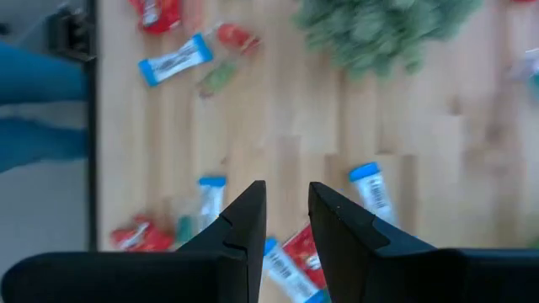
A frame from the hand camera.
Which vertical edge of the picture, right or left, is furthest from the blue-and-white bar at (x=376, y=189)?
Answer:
left
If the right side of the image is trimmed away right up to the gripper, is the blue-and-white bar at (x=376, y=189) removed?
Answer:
yes
